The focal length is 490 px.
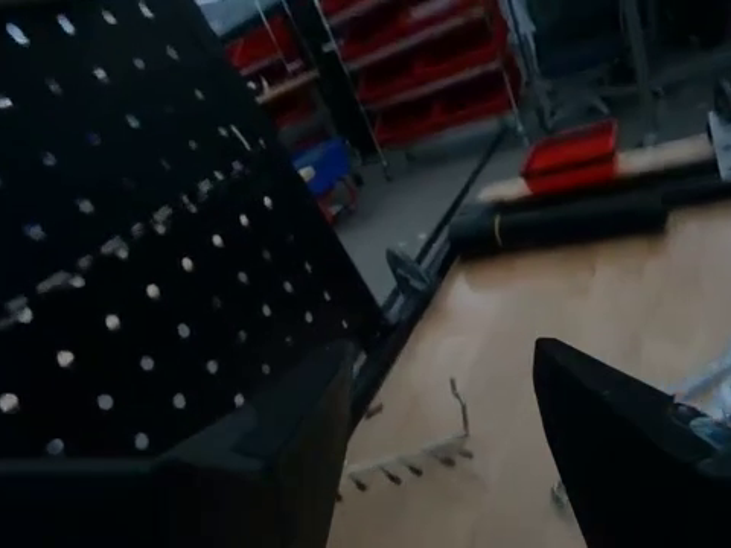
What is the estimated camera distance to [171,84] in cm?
36.5

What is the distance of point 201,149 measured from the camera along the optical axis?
1.226 ft

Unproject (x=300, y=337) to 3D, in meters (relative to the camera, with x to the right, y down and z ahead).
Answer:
(-0.053, 0.053, 0.413)

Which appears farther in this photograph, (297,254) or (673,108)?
(673,108)

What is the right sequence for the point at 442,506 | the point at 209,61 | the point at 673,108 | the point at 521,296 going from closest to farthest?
the point at 442,506, the point at 209,61, the point at 521,296, the point at 673,108

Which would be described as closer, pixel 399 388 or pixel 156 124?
pixel 156 124

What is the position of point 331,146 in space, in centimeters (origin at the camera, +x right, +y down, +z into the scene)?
(-22.2, -85.0, 333.0)

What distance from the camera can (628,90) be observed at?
2.875 m

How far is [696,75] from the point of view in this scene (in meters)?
2.401

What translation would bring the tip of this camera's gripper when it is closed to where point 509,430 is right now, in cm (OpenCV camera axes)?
(8.3, 8.9, 22.7)

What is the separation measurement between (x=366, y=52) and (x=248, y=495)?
3820 millimetres

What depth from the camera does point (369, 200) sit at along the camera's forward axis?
376.9 centimetres

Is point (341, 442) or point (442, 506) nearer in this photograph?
point (341, 442)

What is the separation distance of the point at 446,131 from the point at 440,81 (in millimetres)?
343

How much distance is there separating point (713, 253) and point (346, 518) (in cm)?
36.2

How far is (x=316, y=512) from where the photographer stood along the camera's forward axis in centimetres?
7.6

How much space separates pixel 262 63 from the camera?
4.996m

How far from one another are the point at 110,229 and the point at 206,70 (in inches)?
6.17

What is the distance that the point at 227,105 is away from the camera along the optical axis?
401 millimetres

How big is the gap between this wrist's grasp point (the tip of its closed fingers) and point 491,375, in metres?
0.302

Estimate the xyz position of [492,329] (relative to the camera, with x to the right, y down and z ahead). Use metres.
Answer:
(0.117, 0.051, 0.442)

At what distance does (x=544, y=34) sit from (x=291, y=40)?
213.8cm

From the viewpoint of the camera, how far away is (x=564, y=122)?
3.243 m

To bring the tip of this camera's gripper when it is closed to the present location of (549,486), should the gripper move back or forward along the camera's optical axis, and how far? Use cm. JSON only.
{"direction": "forward", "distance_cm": 17.8}

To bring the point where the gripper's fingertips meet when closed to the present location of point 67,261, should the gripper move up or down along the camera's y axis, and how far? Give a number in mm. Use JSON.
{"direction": "up", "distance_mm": 27}

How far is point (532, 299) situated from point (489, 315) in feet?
0.140

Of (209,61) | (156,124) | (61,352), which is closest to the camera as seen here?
(61,352)
